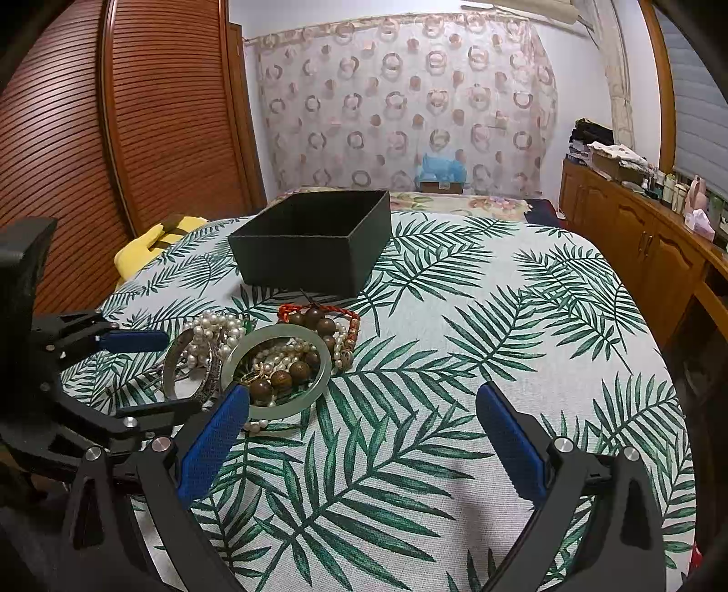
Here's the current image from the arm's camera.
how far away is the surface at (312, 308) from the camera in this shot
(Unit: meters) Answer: 0.21 m.
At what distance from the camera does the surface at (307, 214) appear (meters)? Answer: 0.33 m.
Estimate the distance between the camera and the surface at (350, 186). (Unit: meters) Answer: 2.13 m.
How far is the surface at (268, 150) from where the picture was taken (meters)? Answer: 2.05 m.
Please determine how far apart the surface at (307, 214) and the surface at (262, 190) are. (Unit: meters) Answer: 2.25 m.
